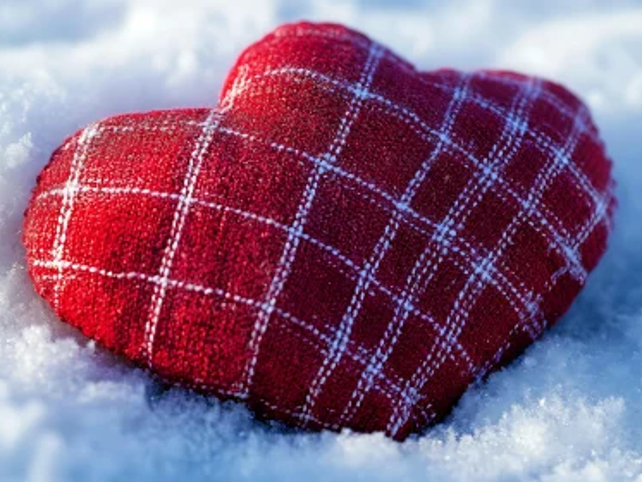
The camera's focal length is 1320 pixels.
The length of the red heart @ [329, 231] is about 9.8 centimeters.
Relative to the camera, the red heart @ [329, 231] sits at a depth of 21.8 centimeters.
